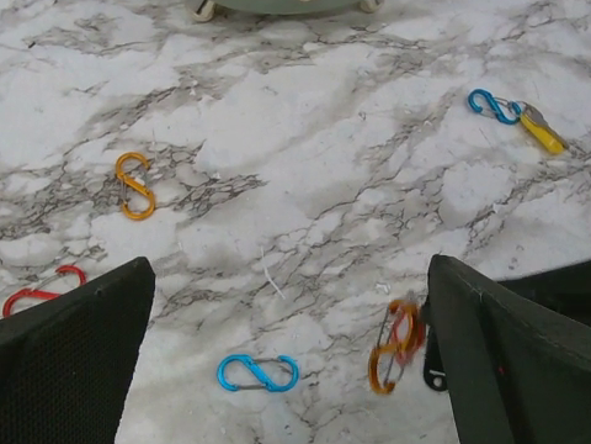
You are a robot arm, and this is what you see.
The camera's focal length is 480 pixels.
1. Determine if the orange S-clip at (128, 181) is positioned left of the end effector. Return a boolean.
True
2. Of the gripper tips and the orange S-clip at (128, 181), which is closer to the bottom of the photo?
The gripper tips are nearer the bottom of the photo than the orange S-clip at (128, 181).
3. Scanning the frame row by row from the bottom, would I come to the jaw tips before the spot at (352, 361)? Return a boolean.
False.
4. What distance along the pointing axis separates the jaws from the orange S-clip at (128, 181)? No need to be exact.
About 15 centimeters, forward only.
